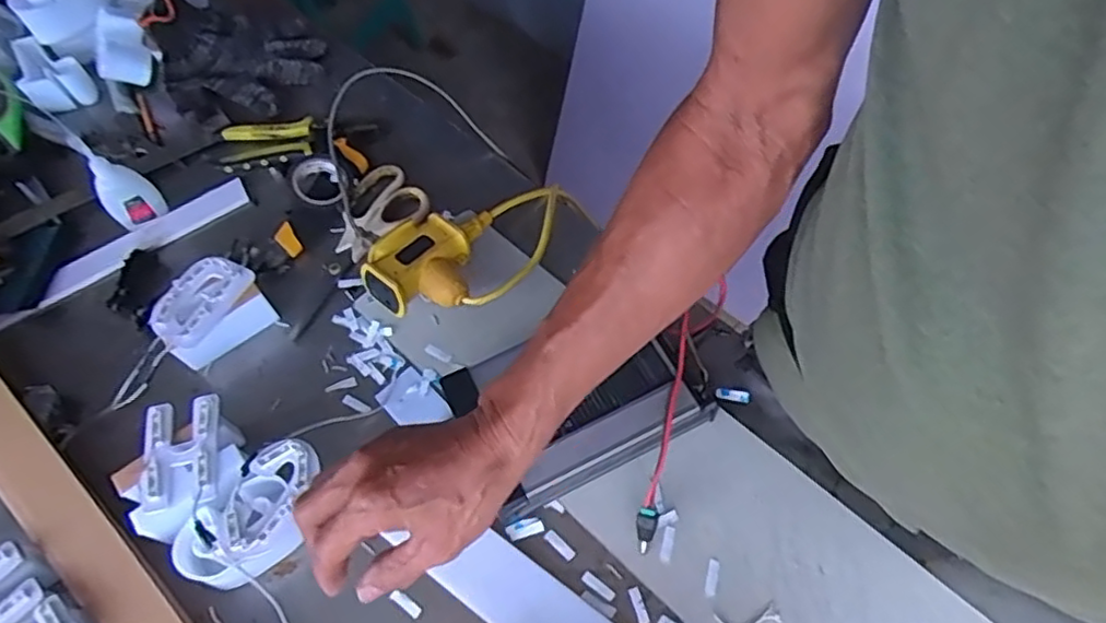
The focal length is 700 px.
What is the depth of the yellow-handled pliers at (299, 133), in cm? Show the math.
Edges: (220, 135), (379, 127)
Real span across the view ≈ 16.1 cm
Apparent span = √((379 - 220)² + (135 - 127)²) = 159 px
Distance from the camera = focal length × real span / apparent span = 700 × 16.1 / 159 = 70.9 cm
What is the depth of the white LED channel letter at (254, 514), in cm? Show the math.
Edges: (182, 575), (314, 450)
Real span across the view ≈ 13.3 cm
Apparent span = √((314 - 182)² + (575 - 450)²) = 182 px
Distance from the camera = focal length × real span / apparent span = 700 × 13.3 / 182 = 51.2 cm
